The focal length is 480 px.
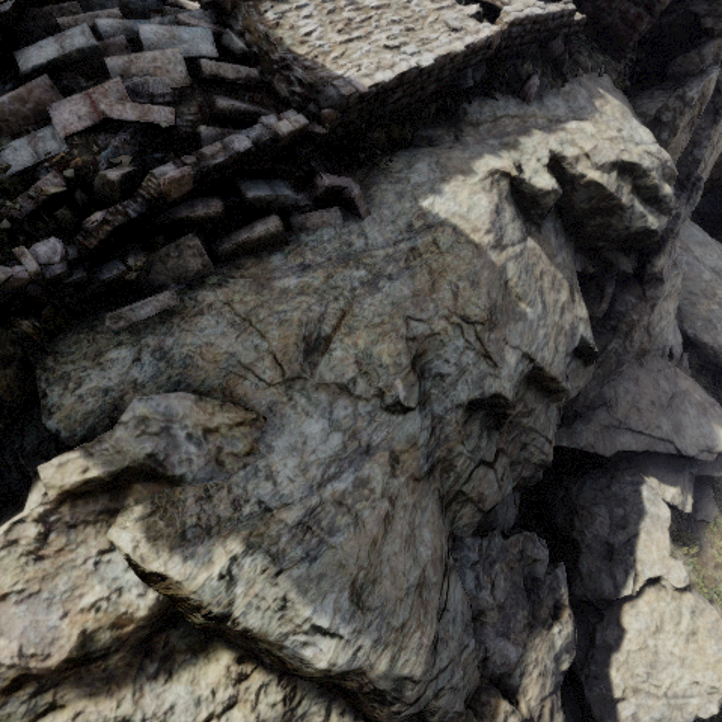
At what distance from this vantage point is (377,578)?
4158 mm

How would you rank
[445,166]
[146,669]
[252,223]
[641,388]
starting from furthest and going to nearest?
[641,388] > [445,166] > [252,223] > [146,669]

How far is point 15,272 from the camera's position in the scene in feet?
11.1

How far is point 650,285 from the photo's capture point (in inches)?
408

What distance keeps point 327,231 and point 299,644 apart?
3888 millimetres

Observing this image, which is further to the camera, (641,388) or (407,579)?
(641,388)

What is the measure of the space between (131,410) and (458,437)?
3415 millimetres

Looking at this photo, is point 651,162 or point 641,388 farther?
point 641,388

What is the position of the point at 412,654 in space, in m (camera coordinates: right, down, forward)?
(0.44, 2.56, 4.31)

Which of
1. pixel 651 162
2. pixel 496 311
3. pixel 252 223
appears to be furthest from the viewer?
pixel 651 162

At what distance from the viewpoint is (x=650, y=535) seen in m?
10.2

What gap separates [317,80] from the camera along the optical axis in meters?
5.16

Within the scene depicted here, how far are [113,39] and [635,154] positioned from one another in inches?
319

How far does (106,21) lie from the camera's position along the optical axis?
463 cm

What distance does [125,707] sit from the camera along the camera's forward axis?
3.55m

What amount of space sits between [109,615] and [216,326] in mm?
2368

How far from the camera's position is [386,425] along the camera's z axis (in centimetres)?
465

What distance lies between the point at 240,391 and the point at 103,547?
5.00 feet

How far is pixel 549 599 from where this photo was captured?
6906 mm

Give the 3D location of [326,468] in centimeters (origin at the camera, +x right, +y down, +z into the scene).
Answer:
(-31, 91, 418)

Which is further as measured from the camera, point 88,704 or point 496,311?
point 496,311

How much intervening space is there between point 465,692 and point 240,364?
426cm

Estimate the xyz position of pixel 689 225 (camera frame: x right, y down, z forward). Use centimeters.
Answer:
(1225, -511, 1837)
